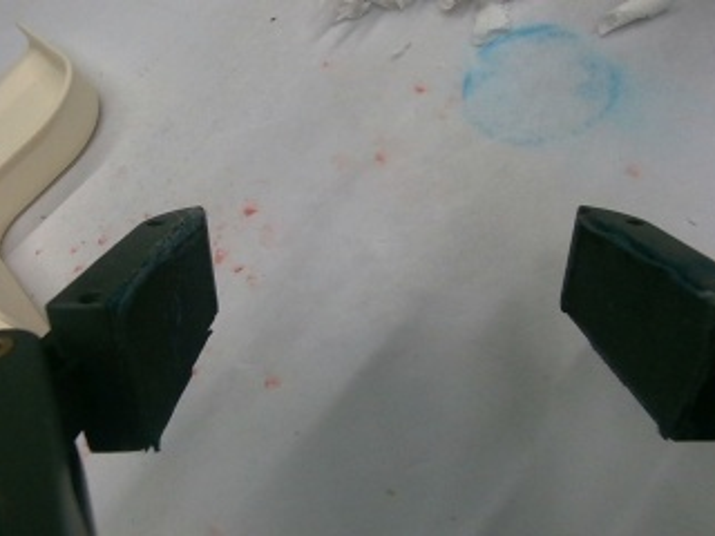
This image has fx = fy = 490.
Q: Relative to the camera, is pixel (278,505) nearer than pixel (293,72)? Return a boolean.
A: true
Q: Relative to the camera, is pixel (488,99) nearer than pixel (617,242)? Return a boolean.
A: false
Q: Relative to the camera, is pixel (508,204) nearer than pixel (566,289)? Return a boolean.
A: false
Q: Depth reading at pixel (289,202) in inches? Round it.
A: Somewhere near 6 in.
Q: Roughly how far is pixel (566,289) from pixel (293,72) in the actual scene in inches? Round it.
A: ~5 in
